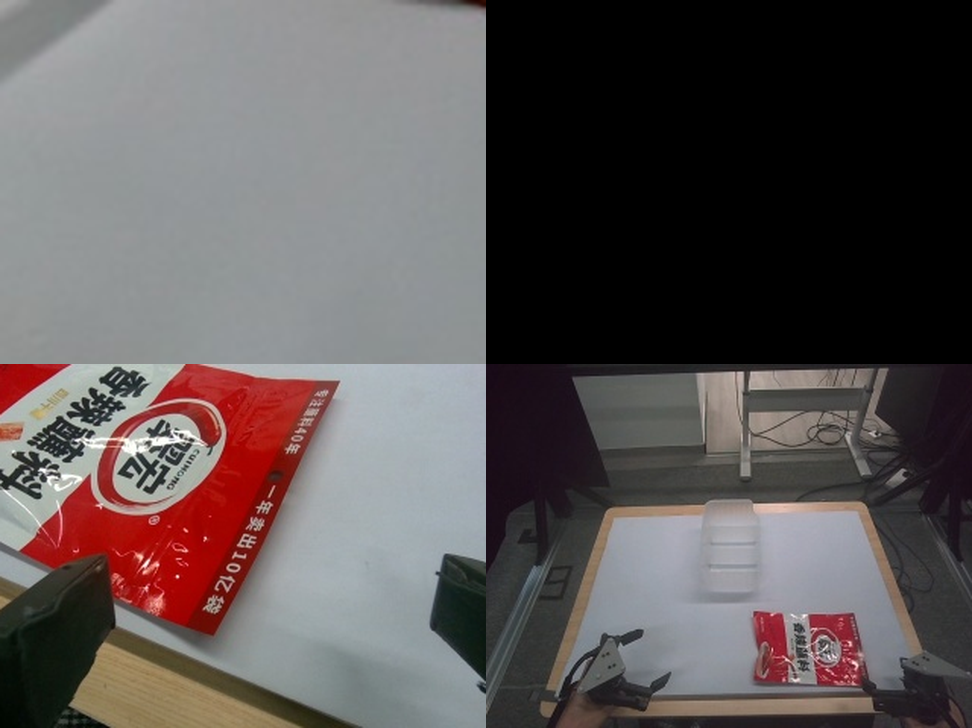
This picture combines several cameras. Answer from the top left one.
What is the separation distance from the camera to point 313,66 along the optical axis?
27.7 centimetres

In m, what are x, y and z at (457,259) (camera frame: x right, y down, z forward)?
(0.055, 0.020, 0.216)

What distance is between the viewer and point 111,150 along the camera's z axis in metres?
0.253

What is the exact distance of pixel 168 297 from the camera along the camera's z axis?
21.2 cm

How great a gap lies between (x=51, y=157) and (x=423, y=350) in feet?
0.407

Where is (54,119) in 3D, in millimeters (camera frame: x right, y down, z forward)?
(-61, -20, 264)

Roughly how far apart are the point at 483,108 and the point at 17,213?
0.144 meters

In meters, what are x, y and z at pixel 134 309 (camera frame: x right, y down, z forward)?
(-0.028, 0.032, 0.210)

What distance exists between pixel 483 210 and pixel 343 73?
0.230 ft

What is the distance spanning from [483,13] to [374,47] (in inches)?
1.72

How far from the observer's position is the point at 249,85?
271 mm

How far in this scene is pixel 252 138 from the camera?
0.831 feet

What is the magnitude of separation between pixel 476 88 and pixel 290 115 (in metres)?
0.059

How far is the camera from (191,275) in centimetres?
21.7

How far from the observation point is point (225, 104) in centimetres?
26.6

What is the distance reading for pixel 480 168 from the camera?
239mm

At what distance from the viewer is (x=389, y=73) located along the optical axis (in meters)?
0.271

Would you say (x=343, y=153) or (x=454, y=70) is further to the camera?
(x=454, y=70)

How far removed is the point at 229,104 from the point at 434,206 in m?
0.074
